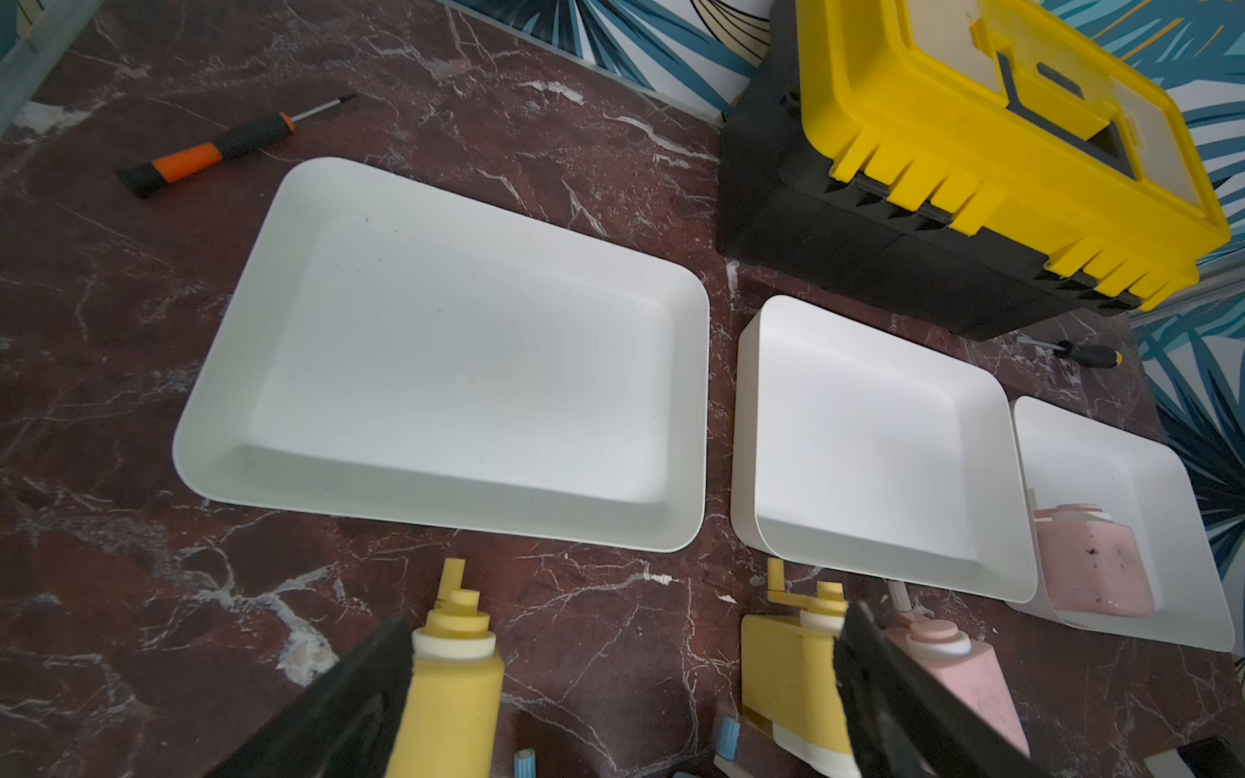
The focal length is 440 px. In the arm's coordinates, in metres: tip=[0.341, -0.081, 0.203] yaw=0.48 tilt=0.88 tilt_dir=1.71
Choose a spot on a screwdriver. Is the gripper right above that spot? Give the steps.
Screwdriver: at (149, 176)
Going straight down, the gripper lands at: (504, 584)
Gap right in the image ≈ -0.217 m
Gap up in the image ≈ 0.205 m
Image right, in the arm's axes = (cos(yaw), sin(yaw)) = (cos(0.48), sin(0.48)) = (0.887, 0.462)
Image up, in the arm's axes = (-sin(yaw), cos(yaw)) = (-0.462, 0.887)
Move = gap right · image right + gap up · image up = -0.217 · (0.887, 0.462) + 0.205 · (-0.462, 0.887) = (-0.287, 0.082) m
Goal = tip + move = (0.341, -0.081) + (-0.287, 0.082) = (0.054, 0.001) m
Length of the move = √((-0.287)² + 0.082²) = 0.298 m
Lined up (within 0.02 m)? 0.298 ≥ 0.02, so no
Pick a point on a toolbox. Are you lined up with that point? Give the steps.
Toolbox: at (961, 171)
Going straight down, the gripper lands at: (504, 584)
Gap right in the image ≈ 0.232 m
Gap up in the image ≈ 0.222 m
Image right, in the arm's axes = (cos(yaw), sin(yaw)) = (cos(0.48), sin(0.48)) = (0.887, 0.462)
Image up, in the arm's axes = (-sin(yaw), cos(yaw)) = (-0.462, 0.887)
Move = gap right · image right + gap up · image up = 0.232 · (0.887, 0.462) + 0.222 · (-0.462, 0.887) = (0.103, 0.304) m
Goal = tip + move = (0.341, -0.081) + (0.103, 0.304) = (0.444, 0.223) m
Length of the move = √(0.103² + 0.304²) = 0.321 m
Lined up (within 0.02 m)? 0.321 ≥ 0.02, so no
